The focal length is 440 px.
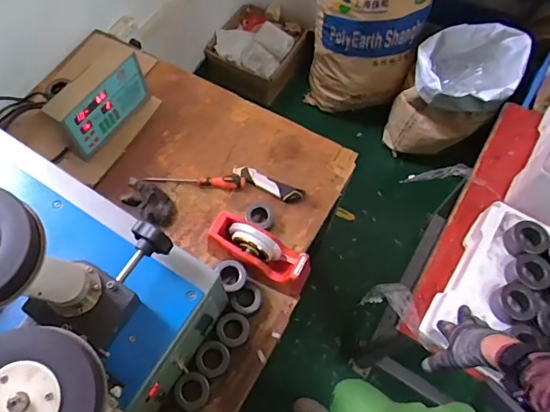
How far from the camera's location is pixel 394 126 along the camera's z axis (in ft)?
5.575

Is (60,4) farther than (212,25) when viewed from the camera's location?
No

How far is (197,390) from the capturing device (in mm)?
759

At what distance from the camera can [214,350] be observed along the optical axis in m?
0.799

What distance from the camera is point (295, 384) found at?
1.412m

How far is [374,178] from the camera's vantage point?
1742 millimetres

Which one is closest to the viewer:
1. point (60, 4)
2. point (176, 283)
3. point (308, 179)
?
point (176, 283)

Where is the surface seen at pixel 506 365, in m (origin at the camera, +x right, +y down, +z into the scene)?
(0.272, 0.189, 0.554)

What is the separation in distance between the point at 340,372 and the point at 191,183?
2.673 ft

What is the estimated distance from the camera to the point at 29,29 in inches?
40.91

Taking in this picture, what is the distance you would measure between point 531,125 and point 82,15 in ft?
3.791

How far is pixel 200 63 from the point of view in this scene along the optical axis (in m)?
1.770

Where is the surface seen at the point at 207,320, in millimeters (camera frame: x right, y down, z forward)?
(-113, 188, 724)

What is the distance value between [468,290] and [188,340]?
0.488 meters

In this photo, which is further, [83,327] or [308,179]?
[308,179]

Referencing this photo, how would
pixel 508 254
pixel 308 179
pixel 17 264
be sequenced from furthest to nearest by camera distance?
pixel 308 179 → pixel 508 254 → pixel 17 264

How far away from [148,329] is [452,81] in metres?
1.396

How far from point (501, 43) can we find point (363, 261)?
873 millimetres

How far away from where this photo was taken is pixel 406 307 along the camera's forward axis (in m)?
0.847

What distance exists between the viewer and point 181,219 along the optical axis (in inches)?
36.61

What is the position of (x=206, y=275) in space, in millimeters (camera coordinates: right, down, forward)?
(-109, 109, 690)

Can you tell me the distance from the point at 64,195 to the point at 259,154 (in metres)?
0.436

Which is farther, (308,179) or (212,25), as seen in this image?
(212,25)
